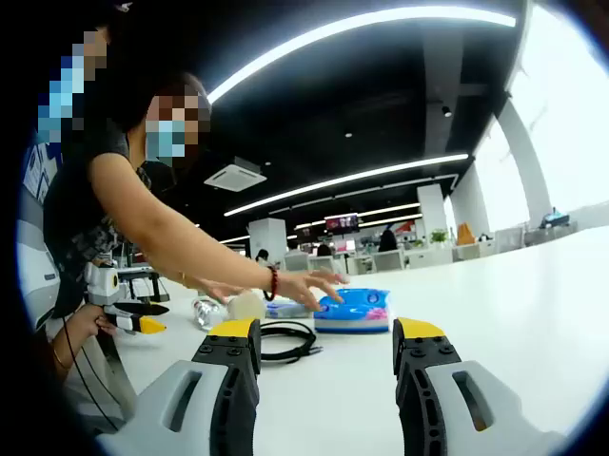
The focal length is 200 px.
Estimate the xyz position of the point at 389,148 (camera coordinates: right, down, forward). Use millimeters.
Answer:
(1399, -1733, 3816)

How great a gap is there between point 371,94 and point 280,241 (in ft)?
13.749

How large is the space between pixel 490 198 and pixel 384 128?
2.943 meters

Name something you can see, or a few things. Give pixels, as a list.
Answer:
- blue packet (352, 309)
- bottle (209, 310)
- cable (285, 342)
- person (114, 190)

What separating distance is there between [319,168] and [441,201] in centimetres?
368.6

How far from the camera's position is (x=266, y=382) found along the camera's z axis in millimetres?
178

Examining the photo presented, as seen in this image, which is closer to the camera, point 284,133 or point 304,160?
point 284,133

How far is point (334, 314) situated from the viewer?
13.04 inches

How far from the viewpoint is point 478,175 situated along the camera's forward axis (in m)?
3.903

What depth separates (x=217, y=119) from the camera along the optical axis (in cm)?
235.5

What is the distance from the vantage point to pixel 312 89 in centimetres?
221.2

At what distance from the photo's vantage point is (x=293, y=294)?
14.07 inches

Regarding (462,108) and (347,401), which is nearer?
(347,401)

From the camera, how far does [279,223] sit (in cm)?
547.4

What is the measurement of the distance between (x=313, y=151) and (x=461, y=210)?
4930mm

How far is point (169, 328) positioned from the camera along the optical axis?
0.329 m

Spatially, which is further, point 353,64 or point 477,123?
point 477,123

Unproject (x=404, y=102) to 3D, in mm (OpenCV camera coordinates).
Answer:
(1275, -2012, 2480)
